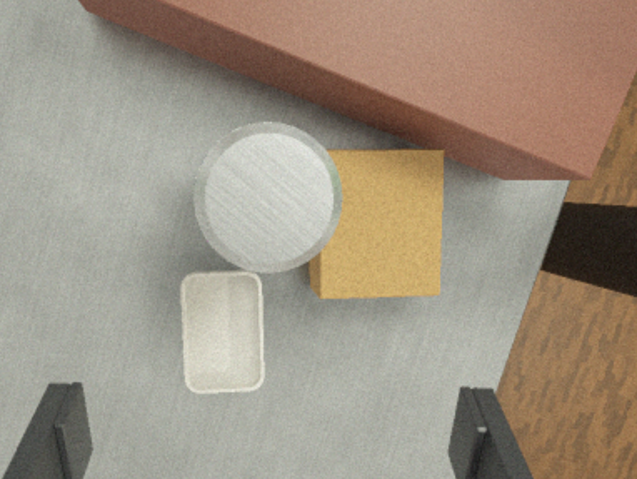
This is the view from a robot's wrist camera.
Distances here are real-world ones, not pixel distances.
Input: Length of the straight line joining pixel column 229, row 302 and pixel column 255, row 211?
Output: Approximately 6 inches
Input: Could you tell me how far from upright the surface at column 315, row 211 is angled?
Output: Approximately 90 degrees
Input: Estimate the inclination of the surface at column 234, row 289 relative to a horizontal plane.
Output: Approximately 0 degrees
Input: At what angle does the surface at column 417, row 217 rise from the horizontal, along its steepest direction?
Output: Approximately 0 degrees
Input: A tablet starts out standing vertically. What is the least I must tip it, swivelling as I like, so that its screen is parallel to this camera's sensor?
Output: Approximately 80 degrees
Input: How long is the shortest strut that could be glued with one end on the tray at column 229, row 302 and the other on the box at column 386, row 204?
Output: Approximately 1 inch
